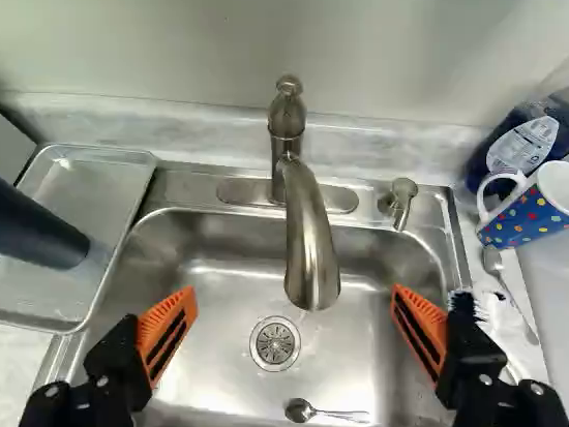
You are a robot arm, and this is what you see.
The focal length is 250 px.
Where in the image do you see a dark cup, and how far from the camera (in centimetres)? (x=27, y=227), 31.4 centimetres
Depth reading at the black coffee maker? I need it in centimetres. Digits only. Not in view.
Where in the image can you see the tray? (x=97, y=192)
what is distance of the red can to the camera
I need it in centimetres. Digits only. Not in view.
